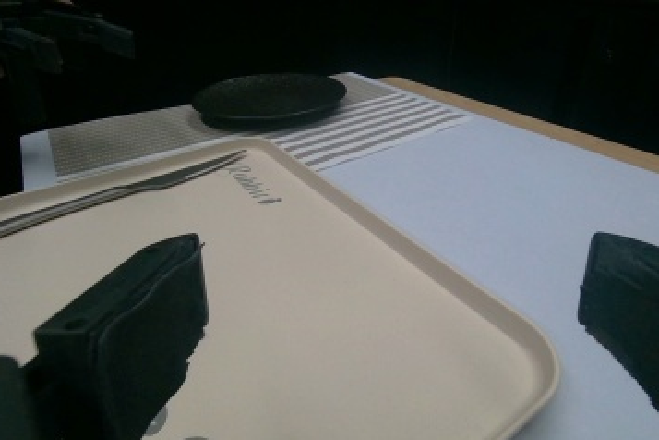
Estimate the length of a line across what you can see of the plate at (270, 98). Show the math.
Physical size ~ 19.3 cm
Opposite edges: (192, 106), (343, 96)
Apparent size = sqrt((343 - 192)**2 + (106 - 96)**2) = 151 px
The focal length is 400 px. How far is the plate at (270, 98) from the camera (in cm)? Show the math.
Depth = focal length * physical size / apparent size = 400 * 19.3 / 151 = 51.1 cm
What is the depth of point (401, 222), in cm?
31.5
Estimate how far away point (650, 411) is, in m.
0.183
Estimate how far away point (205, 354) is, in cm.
21.3
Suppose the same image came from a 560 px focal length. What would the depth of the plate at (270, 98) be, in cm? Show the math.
Depth = focal length * physical size / apparent size = 560 * 19.3 / 151 = 71.6 cm
